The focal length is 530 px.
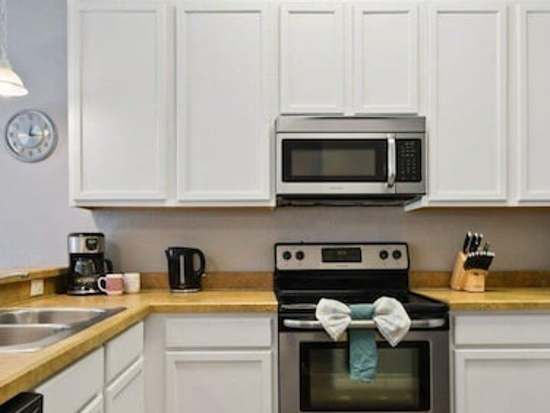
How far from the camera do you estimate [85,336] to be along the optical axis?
1421 millimetres

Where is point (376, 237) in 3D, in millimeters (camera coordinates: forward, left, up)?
(2874, -545, -172)

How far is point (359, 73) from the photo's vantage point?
2.56 m

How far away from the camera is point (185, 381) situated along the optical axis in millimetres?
2191

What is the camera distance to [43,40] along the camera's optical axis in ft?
9.48

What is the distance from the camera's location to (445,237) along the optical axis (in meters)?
2.89

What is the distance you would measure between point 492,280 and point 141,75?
2.09 m

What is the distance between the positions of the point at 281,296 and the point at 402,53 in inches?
50.6

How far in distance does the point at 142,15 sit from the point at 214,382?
172cm

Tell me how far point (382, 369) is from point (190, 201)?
1149 millimetres

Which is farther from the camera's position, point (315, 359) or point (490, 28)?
point (490, 28)

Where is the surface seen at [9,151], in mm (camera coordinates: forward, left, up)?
(2853, 1452, 299)

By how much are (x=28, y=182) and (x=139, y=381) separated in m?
1.40

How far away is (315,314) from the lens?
219 cm

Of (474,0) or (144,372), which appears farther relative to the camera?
(474,0)

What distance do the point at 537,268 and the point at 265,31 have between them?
1.89 meters

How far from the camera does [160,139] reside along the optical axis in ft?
8.24

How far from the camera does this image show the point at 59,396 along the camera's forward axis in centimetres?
124

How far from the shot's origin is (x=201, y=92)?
8.31ft

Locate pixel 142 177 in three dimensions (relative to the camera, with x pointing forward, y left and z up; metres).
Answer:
(2.51, 0.63, 0.13)

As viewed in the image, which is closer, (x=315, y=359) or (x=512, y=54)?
(x=315, y=359)
